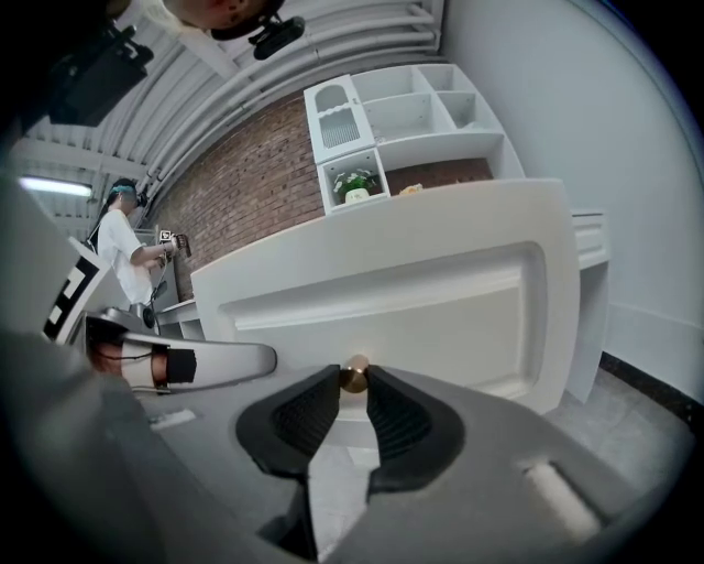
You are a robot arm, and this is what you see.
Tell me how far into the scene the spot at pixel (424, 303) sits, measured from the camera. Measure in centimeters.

around 10.7 centimeters

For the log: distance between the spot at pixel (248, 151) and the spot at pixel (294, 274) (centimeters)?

around 179.2 centimeters

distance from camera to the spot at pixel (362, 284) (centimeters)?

around 11.2 centimeters

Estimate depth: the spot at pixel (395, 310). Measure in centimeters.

around 11.1 centimeters

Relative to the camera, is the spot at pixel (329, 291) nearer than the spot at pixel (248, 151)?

yes

